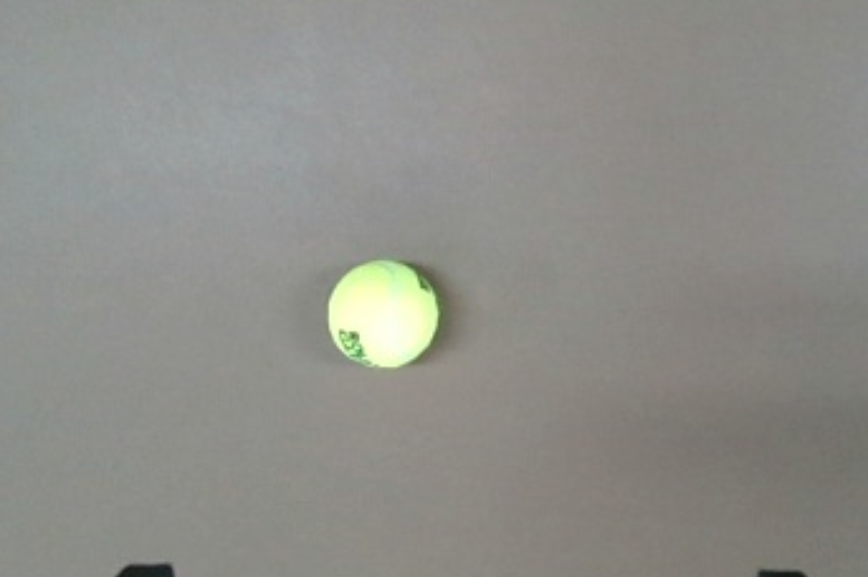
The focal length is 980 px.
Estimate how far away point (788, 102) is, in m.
0.64
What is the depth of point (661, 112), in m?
0.64
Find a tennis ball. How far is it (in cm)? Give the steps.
Location: (380, 307)
Opposite edges: (330, 313), (436, 313)
Apparent span = 436 - 330 = 106 px
Physical span ≈ 6.4 cm
Depth = focal length · physical span / apparent span = 980 · 6.4 / 106 = 59.2 cm
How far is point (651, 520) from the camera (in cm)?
65.8
